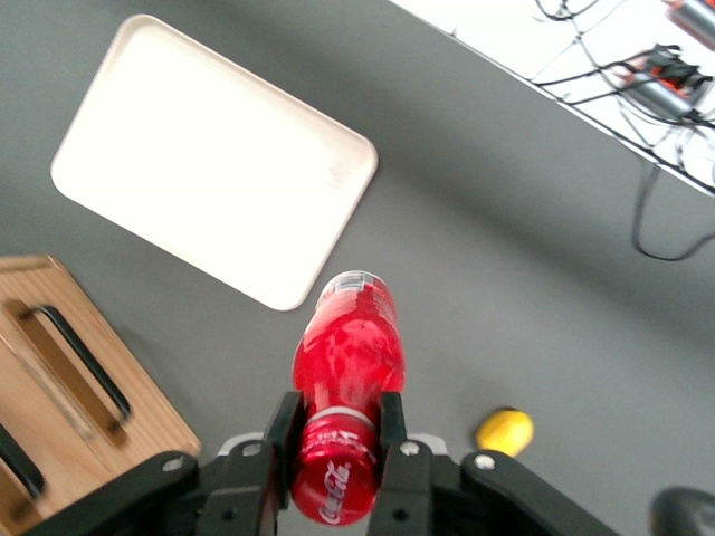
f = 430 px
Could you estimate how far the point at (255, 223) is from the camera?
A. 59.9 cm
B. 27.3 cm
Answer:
A
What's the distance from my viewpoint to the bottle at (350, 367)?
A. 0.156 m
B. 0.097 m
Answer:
A
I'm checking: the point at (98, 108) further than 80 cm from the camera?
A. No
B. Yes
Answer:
A
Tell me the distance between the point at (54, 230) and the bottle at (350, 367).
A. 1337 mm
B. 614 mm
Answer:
B
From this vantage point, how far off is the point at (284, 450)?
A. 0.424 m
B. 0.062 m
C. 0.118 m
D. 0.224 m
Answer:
C
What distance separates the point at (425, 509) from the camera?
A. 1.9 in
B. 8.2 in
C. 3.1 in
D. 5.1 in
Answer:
C
